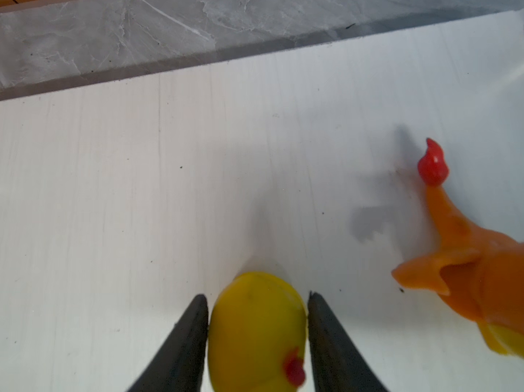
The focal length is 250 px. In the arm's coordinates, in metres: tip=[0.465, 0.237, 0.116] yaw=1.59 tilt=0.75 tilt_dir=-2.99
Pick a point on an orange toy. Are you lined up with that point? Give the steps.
Orange toy: pixel (521, 296)
Going straight down, the gripper lands at: (254, 305)
Offset right in the image ≈ 0.087 m
Offset up in the image ≈ 0.006 m
Image right, in the arm's axes = (cos(yaw), sin(yaw)) = (cos(1.59), sin(1.59)) = (-0.019, 1.000)
Image up, in the arm's axes = (-sin(yaw), cos(yaw)) = (-1.000, -0.019)
Move = offset right × image right + offset up × image up = 0.087 × (-0.019, 1.000) + 0.006 × (-1.000, -0.019) = (-0.008, 0.087) m
Target = tip + move = (0.465, 0.237) + (-0.008, 0.087) = (0.457, 0.324) m
Length of the move = √((-0.008)² + 0.087²) = 0.087 m
Lined up (within 0.02 m)? 0.087 ≥ 0.02, so no
